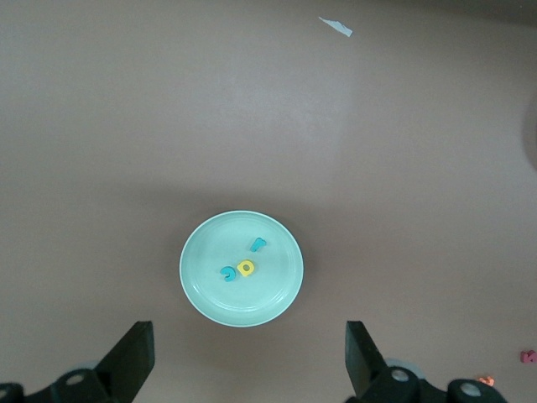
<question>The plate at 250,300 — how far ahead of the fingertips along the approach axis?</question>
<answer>approx. 37.6 centimeters</answer>
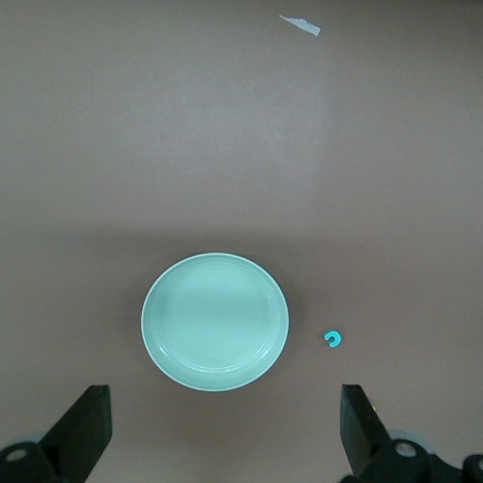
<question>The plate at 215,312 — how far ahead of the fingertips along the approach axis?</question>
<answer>approx. 37.6 centimeters</answer>
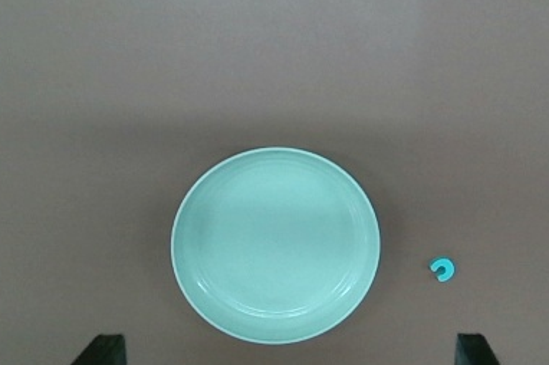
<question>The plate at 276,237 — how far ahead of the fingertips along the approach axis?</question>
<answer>approx. 38.0 centimeters</answer>
